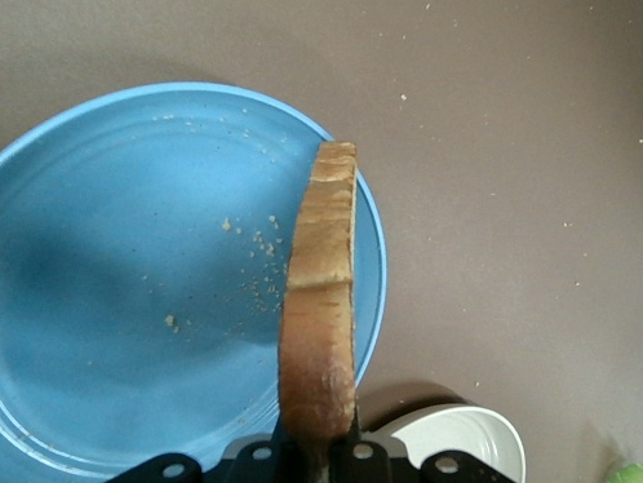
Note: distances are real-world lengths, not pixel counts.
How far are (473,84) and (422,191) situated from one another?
69 millimetres

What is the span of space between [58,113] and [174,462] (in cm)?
14.9

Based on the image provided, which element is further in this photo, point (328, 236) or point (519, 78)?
point (519, 78)

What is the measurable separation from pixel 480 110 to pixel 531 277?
136mm

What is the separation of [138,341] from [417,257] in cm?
16.1

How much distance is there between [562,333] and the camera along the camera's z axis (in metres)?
0.395

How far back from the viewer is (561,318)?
1.274 feet

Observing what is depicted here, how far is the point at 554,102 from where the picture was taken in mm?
317

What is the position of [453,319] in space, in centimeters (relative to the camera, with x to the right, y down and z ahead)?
(8.9, 5.2, 33.3)

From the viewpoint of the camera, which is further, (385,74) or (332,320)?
(385,74)

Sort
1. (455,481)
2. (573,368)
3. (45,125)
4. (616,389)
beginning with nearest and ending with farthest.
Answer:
(455,481)
(45,125)
(573,368)
(616,389)

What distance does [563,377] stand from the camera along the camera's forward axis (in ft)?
1.359

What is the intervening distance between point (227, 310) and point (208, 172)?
0.070 m

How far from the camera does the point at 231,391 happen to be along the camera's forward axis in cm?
26.1

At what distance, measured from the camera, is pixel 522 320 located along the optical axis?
14.43 inches

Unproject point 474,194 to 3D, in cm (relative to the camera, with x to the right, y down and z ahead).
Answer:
(9.6, -3.0, 30.9)

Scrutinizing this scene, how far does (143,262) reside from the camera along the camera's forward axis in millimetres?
227

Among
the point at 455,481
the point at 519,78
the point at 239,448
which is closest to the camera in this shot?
the point at 455,481

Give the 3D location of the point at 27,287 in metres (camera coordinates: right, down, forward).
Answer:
(-0.118, 0.018, 0.209)

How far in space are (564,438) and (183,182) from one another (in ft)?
1.351

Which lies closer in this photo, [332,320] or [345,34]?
[332,320]

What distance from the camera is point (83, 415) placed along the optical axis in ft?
0.765

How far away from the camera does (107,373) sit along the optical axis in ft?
0.766
